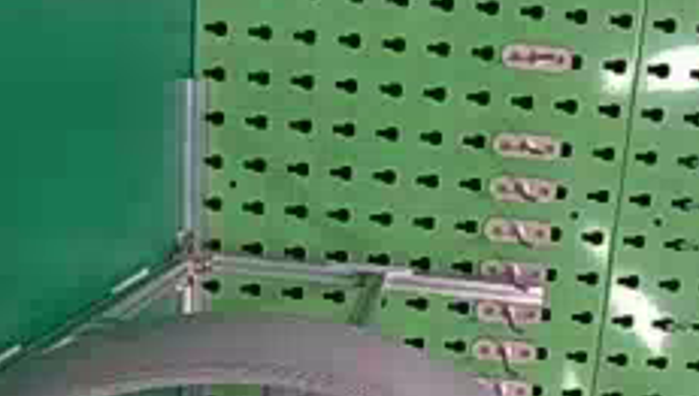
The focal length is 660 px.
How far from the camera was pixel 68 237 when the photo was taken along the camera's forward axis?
22.98 inches

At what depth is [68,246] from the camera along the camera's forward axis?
0.585m

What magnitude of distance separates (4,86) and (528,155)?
19.70 inches

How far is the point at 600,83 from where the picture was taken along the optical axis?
0.706 meters

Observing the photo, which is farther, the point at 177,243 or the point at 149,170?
the point at 177,243

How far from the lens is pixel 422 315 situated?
78.7 centimetres

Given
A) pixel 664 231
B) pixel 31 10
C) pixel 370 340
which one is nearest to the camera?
pixel 370 340

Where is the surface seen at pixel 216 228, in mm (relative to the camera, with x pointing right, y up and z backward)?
(-152, -36, -809)

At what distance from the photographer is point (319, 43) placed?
751 millimetres

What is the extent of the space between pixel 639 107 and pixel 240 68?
45.7cm

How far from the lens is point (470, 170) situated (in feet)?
2.452

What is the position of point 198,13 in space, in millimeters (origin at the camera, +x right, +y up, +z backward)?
(-163, 206, -770)

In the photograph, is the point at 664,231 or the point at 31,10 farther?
the point at 664,231

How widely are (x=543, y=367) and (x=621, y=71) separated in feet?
1.212

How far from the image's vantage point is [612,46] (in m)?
0.698

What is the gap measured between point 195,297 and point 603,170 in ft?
1.662

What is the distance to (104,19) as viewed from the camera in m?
0.604

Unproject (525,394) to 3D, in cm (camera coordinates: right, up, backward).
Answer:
(21.7, -24.4, -78.0)

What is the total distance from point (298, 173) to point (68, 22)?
31.0 cm

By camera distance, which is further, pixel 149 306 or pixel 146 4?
pixel 149 306

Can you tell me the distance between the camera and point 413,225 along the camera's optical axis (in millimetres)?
768

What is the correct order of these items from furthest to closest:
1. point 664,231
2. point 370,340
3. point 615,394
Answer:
point 615,394 → point 664,231 → point 370,340

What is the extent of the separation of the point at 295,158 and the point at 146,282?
0.209m
